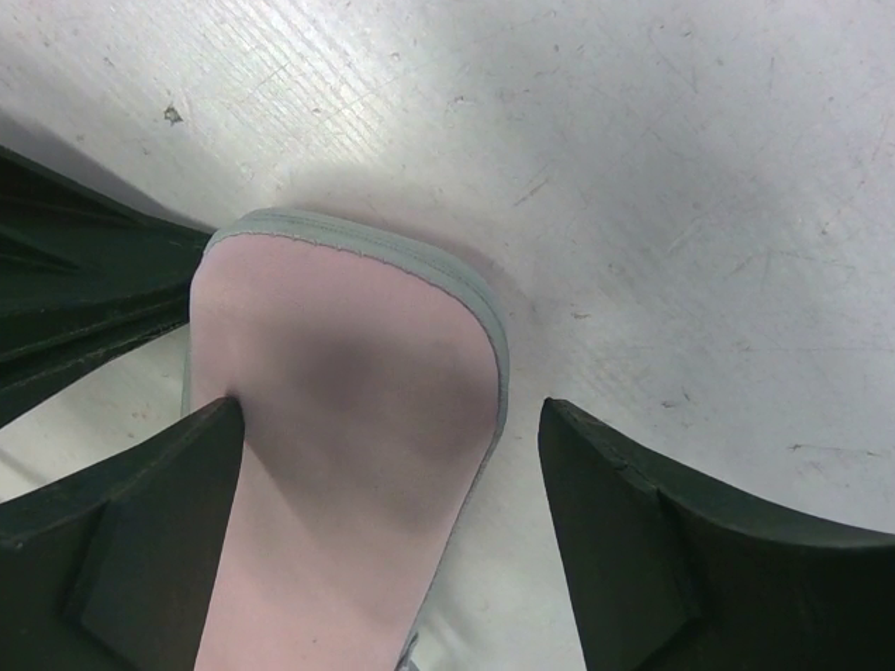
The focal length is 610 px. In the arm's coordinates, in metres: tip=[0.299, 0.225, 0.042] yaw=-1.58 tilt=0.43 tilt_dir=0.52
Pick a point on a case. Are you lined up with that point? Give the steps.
Case: at (345, 376)
Spot straight below the gripper: (389, 407)
Gap right in the image ~ -0.008 m
Gap up in the image ~ 0.013 m
Image right, in the arm's axes = (cos(yaw), sin(yaw)) = (cos(-1.58), sin(-1.58)) = (-0.009, -1.000)
Image up, in the arm's axes = (-sin(yaw), cos(yaw)) = (1.000, -0.009)
Move = gap right * image right + gap up * image up = -0.008 * (-0.009, -1.000) + 0.013 * (1.000, -0.009) = (0.013, 0.008) m
New position = tip + move = (0.299, 0.225) + (0.013, 0.008) = (0.312, 0.233) m
Distance to move = sqrt(0.013**2 + 0.008**2) = 0.015 m
Lined up (within 0.02 m)? 0.015 < 0.02, so yes
